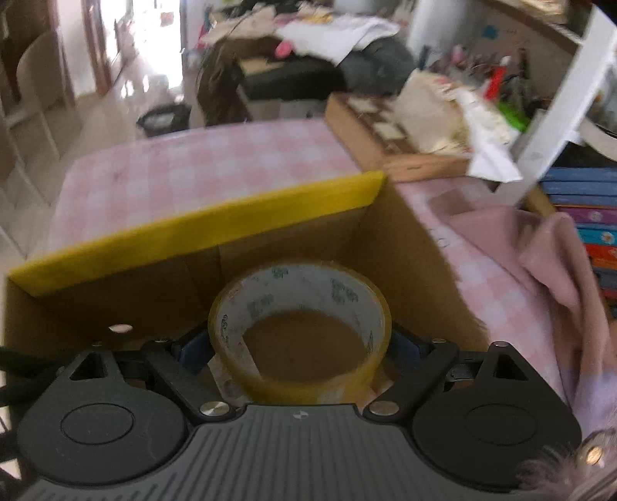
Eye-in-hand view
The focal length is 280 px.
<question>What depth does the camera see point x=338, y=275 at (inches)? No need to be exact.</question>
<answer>5 inches.</answer>
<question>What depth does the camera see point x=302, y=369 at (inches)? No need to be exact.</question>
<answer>8 inches.</answer>
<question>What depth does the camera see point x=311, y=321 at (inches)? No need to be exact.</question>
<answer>9 inches.</answer>
